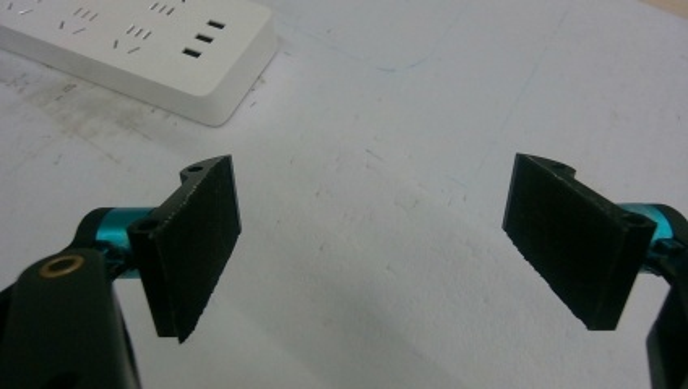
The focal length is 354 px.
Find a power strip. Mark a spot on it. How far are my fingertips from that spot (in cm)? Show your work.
Where the fingertips would meet: pixel (371, 214), depth ≈ 11.2 cm
Power strip: pixel (147, 49), depth ≈ 21.8 cm
Ahead = object depth − fingertip depth = 21.8 − 11.2 = 10.6 cm
Right of the fingertips ≈ -13.1 cm
Down from the fingertips ≈ -9.7 cm
Straight-line distance = √(ahead² + right² + down²) = √(10.6² + (-13.1)² + (-9.7)²) = 19.4 cm
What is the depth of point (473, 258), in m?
0.193
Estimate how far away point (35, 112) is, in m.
0.230
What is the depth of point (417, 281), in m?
0.187
